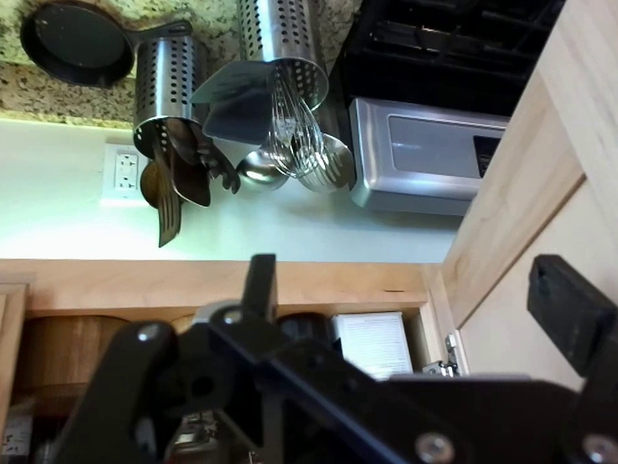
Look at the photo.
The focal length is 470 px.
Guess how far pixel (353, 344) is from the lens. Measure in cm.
46.0

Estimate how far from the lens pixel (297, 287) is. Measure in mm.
425

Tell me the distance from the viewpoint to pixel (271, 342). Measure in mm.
103

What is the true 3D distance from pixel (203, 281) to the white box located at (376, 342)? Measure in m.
0.183

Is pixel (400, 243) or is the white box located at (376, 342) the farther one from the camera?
pixel (400, 243)

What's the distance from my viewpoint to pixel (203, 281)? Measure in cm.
39.7

